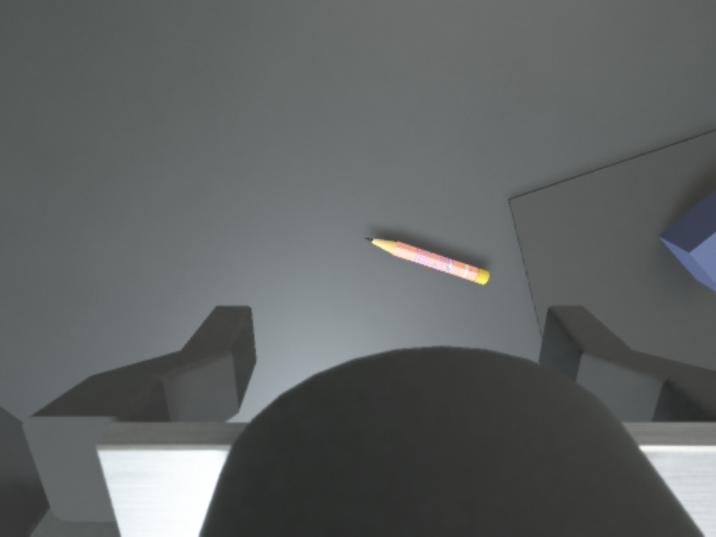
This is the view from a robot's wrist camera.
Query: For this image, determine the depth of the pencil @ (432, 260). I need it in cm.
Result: 31.0cm
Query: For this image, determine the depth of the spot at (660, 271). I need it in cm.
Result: 32.1cm
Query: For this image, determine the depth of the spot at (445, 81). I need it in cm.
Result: 27.7cm
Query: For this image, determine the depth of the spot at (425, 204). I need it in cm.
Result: 30.5cm
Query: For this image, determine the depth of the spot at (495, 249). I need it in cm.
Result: 31.7cm
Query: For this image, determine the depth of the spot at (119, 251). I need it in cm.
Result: 31.6cm
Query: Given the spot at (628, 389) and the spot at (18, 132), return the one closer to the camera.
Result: the spot at (628, 389)
